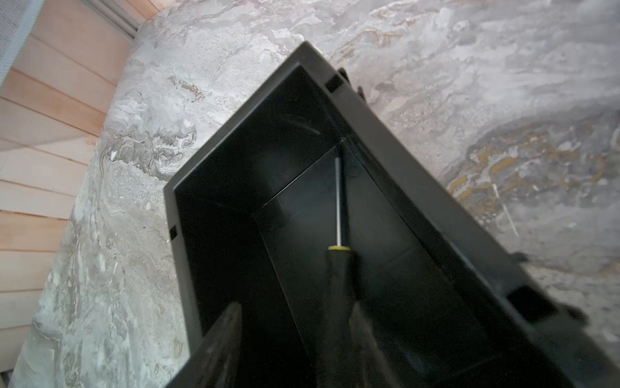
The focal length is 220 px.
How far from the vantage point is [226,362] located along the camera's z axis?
7.3cm

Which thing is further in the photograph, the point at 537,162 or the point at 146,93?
the point at 146,93

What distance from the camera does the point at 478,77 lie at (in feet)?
0.456

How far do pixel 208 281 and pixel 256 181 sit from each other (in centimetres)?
6.9

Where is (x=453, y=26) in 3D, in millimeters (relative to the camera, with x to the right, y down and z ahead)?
(113, -109, 155)

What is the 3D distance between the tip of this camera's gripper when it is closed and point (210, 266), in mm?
54

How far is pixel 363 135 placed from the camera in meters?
0.082

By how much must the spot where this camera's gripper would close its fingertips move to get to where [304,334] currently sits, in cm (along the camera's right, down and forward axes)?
(0.7, 4.2, 5.3)

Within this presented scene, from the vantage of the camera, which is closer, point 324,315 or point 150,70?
point 324,315

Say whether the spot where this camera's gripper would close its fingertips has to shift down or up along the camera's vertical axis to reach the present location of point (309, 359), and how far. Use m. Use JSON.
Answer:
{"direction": "down", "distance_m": 0.053}

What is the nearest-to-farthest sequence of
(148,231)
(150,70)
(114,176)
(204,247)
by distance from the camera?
(204,247)
(148,231)
(114,176)
(150,70)

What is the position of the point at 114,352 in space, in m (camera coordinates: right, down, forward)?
(-0.203, 0.172, 0.243)

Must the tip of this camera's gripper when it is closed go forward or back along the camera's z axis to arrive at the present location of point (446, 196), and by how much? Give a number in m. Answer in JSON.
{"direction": "back", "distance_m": 0.030}

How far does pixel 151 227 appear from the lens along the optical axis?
10.66 inches

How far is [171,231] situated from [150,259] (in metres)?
0.175

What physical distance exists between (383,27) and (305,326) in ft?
0.748

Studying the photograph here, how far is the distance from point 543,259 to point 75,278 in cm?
52.5

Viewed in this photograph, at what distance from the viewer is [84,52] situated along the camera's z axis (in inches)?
19.39

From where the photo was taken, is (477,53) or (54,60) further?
(54,60)

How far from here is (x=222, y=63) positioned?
288 mm

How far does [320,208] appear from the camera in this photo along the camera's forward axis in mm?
165

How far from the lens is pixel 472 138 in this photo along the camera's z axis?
0.132 m

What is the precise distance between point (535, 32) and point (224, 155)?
7.80 inches

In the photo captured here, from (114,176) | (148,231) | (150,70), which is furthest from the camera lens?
(150,70)

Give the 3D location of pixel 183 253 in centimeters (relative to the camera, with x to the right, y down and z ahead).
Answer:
(-5.8, 3.1, 11.3)

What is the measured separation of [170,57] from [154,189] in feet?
0.747

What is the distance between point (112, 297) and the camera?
27.4cm
